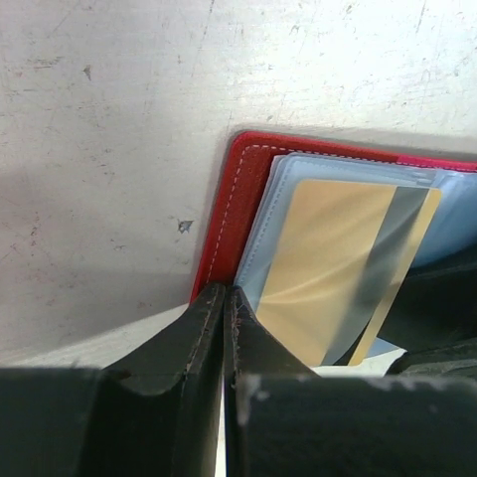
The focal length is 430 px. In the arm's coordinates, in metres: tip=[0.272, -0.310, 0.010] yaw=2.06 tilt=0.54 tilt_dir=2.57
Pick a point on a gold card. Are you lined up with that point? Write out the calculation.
Gold card: pixel (356, 223)
Spot straight below the gripper: (217, 284)
Offset right in the picture ≈ 0.048 m
Offset up in the picture ≈ 0.020 m
Picture right, in the arm's axes = (cos(yaw), sin(yaw)) = (cos(2.06), sin(2.06)) = (-0.470, 0.883)
Picture up, in the arm's axes = (-sin(yaw), cos(yaw)) = (-0.883, -0.470)
Move = offset right * picture right + offset up * picture up = 0.048 * (-0.470, 0.883) + 0.020 * (-0.883, -0.470) = (-0.040, 0.033) m
Target = tip + move = (0.272, -0.310) + (-0.040, 0.033) = (0.232, -0.277) m
Distance to move = sqrt((-0.040)^2 + 0.033^2) = 0.052 m
Lined up (within 0.02 m)? 0.052 >= 0.02, so no
